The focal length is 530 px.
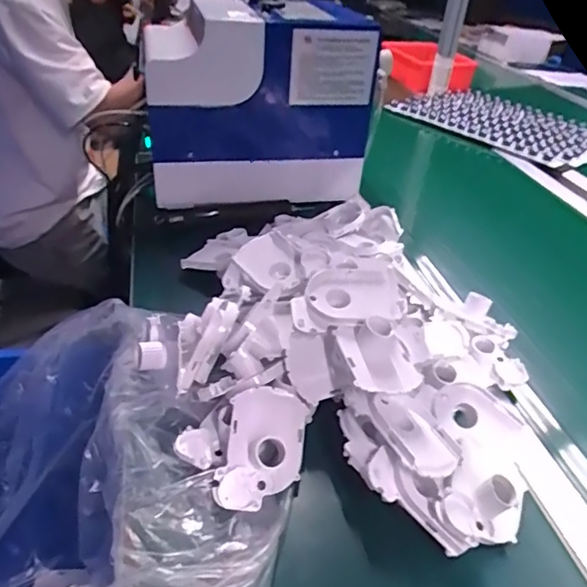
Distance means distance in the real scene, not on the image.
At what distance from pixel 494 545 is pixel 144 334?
0.376m

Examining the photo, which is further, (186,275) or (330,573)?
(186,275)

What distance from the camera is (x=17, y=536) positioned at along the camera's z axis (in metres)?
0.718

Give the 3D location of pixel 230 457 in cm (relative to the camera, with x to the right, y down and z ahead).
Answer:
(-5.3, 13.8, 44.2)

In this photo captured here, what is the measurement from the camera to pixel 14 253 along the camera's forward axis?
1.082 m

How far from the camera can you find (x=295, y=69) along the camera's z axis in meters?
0.690

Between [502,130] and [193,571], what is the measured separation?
110.8 cm

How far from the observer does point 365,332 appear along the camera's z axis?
46.7 cm

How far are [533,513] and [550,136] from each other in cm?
95.4

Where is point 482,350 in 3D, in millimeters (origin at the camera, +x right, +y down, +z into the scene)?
(203, 61, 566)

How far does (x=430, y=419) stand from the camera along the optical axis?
486 millimetres

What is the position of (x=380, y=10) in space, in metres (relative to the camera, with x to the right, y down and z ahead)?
(0.373, -1.211, 2.249)

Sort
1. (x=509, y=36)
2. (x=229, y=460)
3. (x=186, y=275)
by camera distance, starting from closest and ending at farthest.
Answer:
(x=229, y=460), (x=186, y=275), (x=509, y=36)

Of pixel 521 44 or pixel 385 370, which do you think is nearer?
pixel 385 370

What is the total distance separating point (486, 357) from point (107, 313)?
42.9cm

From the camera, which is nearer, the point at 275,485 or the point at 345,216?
the point at 275,485

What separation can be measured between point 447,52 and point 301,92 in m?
0.765

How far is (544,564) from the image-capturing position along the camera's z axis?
0.412 m

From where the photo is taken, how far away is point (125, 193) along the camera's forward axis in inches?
34.00

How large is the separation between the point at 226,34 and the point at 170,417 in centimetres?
50.3

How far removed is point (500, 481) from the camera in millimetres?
424

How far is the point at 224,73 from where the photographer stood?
0.771 m

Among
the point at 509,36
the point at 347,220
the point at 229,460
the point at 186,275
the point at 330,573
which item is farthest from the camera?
the point at 509,36
